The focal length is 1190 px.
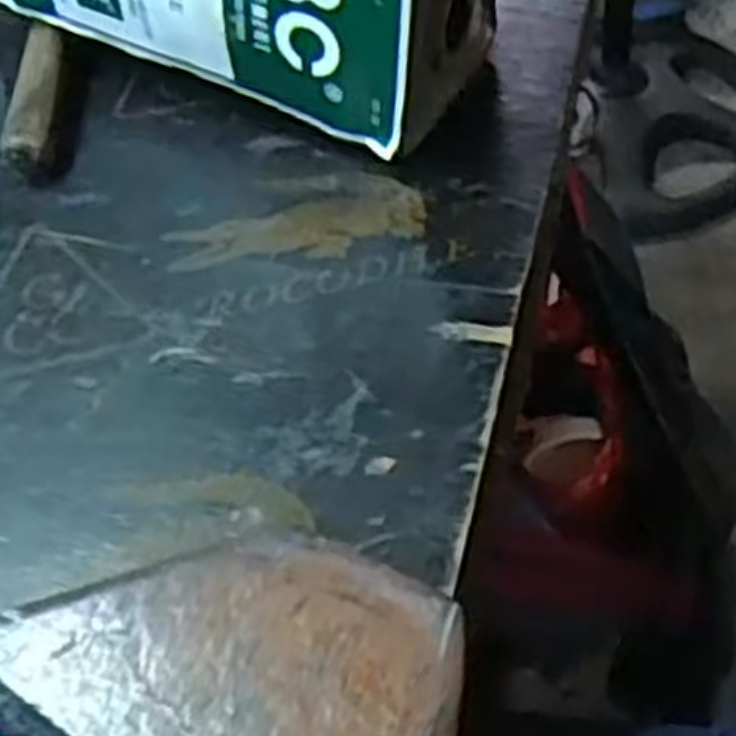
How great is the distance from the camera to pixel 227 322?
0.468m

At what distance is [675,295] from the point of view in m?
1.426

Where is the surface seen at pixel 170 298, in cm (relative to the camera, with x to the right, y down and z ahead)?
(-7.8, -2.8, 48.1)

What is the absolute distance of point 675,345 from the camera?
0.937m

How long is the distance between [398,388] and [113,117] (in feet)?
0.721

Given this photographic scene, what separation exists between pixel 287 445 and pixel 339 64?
0.553 ft

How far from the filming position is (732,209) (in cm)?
158.5

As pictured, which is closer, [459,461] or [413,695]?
[413,695]

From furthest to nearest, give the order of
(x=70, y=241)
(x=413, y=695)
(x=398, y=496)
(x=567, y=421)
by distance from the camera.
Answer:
1. (x=567, y=421)
2. (x=70, y=241)
3. (x=398, y=496)
4. (x=413, y=695)

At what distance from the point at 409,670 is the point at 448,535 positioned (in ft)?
0.206

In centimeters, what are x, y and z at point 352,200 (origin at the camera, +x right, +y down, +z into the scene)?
(-0.6, -7.1, 51.1)

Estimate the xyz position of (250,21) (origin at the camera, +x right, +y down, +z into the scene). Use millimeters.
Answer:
(-48, -143, 498)

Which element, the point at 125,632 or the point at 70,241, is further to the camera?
the point at 70,241

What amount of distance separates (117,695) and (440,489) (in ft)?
0.408

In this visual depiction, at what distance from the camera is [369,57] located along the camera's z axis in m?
0.488

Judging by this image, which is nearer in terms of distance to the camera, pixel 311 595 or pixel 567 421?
pixel 311 595

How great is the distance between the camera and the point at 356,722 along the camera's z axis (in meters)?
0.330

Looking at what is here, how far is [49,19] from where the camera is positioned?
0.566 meters

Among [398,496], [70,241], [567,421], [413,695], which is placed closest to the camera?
[413,695]

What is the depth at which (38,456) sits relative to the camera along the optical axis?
430 mm

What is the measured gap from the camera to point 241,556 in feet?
1.216

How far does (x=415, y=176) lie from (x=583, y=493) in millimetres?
308

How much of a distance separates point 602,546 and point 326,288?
35.1 cm
